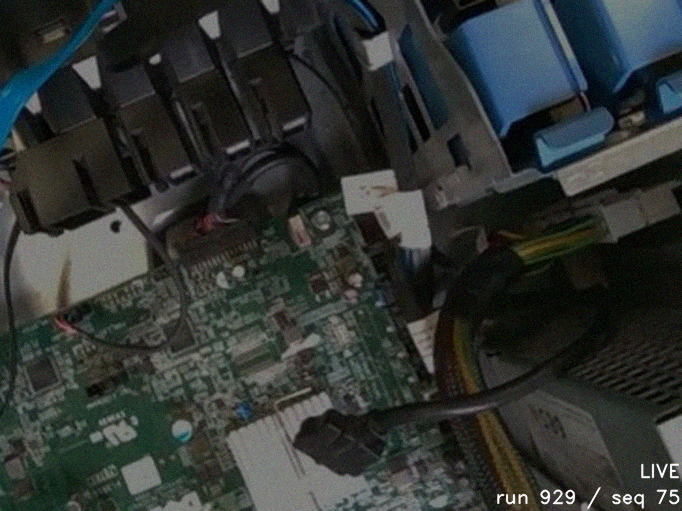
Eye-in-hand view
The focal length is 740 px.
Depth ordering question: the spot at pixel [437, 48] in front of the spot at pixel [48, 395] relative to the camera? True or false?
True.
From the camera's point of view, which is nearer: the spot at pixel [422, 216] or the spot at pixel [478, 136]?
The spot at pixel [478, 136].
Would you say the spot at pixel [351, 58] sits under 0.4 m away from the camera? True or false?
True.
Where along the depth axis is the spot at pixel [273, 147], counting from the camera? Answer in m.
0.294 m.
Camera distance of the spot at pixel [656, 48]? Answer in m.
0.175 m.
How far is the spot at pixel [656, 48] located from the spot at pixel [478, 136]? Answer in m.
0.045 m.
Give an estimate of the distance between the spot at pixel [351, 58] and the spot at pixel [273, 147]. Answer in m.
0.058 m.
